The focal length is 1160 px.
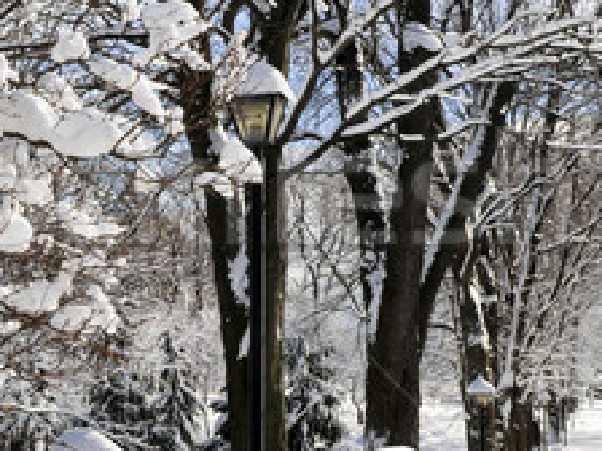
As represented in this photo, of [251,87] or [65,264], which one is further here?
[251,87]

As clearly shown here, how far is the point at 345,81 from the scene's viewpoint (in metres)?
12.8

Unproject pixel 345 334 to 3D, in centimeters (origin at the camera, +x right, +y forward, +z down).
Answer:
(125, 3395, 315)

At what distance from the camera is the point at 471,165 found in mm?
13181

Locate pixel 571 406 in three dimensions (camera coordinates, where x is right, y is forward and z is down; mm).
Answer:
(12270, 54635, 8275)

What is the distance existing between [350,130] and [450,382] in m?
37.2

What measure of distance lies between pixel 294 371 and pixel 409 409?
517 inches

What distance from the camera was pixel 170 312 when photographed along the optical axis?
74.2 ft

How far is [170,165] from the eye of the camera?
359 inches

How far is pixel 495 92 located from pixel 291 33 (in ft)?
12.9

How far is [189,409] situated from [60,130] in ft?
83.7

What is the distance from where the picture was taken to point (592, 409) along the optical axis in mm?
78962

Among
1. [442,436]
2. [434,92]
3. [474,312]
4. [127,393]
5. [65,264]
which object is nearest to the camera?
[65,264]

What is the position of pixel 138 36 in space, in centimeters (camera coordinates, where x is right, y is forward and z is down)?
(-130, 918, -152)

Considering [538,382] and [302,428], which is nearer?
[302,428]

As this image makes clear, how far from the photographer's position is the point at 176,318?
24588mm

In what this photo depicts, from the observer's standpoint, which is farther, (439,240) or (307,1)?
(439,240)

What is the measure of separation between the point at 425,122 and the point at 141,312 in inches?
314

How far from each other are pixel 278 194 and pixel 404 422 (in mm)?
4410

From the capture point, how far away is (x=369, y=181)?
41.9 ft

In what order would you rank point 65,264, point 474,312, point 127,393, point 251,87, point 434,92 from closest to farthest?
point 65,264 < point 251,87 < point 434,92 < point 474,312 < point 127,393

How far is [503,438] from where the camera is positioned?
27140 mm

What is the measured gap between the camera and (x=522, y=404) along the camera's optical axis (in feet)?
102
